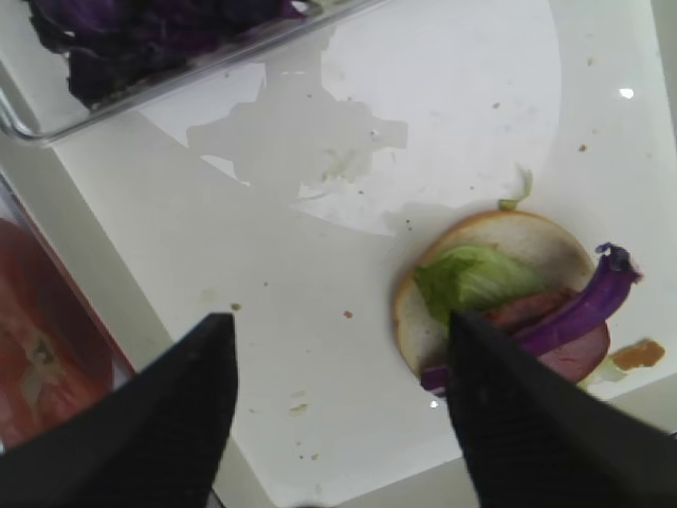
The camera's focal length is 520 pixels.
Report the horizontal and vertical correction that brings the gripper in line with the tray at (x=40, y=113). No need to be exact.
About 110mm to the left and 40mm up.
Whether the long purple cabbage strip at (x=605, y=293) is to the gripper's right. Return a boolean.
true
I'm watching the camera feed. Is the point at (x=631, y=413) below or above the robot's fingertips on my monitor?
In the 2D image, the point at (x=631, y=413) is below the robot's fingertips.
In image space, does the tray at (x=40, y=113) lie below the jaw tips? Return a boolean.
False.
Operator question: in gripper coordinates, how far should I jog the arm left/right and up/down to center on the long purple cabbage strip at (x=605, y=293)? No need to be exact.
The gripper should go 96mm to the right and 20mm down.
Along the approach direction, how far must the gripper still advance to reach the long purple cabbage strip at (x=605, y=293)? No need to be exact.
Roughly 64mm.
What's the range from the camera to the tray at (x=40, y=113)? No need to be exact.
Looks like 192mm.
